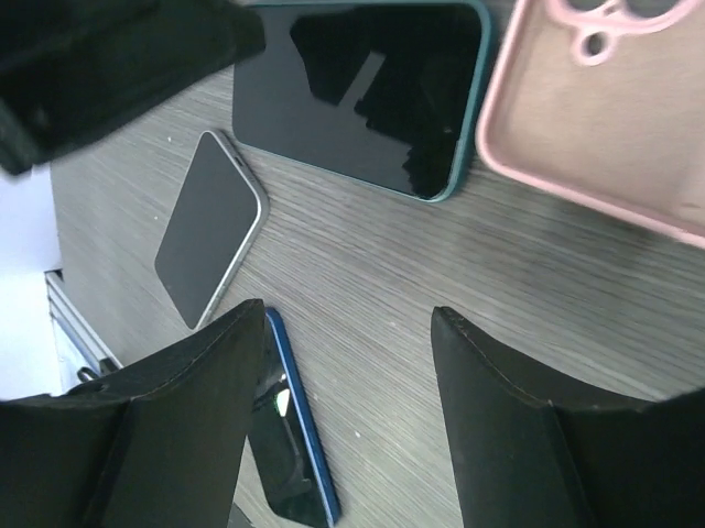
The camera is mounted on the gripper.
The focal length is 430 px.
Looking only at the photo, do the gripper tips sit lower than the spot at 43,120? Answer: Yes
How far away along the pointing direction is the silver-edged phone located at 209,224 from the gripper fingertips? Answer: About 11.9 cm
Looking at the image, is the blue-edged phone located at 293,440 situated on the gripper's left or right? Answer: Left
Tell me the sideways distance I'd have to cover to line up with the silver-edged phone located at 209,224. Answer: 9.3 cm left
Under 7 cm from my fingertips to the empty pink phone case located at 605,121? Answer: No
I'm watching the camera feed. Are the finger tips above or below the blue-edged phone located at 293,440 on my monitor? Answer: Above
